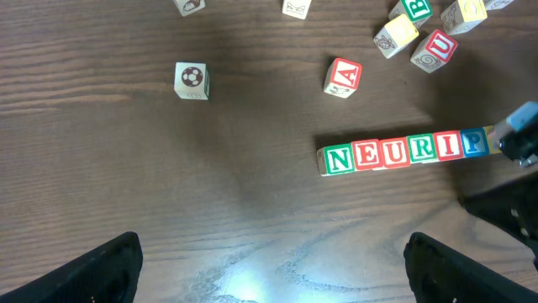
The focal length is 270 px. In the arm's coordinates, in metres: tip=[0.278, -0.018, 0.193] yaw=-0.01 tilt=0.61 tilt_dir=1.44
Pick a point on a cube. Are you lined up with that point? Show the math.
Cube: pixel (191, 83)
Where the gripper would land, going straight down: (255, 211)
Error right in the picture ≈ -0.067 m
Error up in the picture ≈ 0.126 m
Picture right, in the arm's axes = (cos(yaw), sin(yaw)) = (cos(-0.01), sin(-0.01)) = (1.000, -0.010)
Picture up, in the arm's axes = (-sin(yaw), cos(yaw)) = (0.010, 1.000)
Move = error right · picture right + error up · picture up = -0.067 · (1.000, -0.010) + 0.126 · (0.010, 1.000) = (-0.066, 0.127) m
Target = tip + move = (0.278, -0.018) + (-0.066, 0.127) = (0.212, 0.109) m
Length of the move = √((-0.066)² + 0.127²) = 0.143 m
Lined up (within 0.02 m)? 0.143 ≥ 0.02, so no
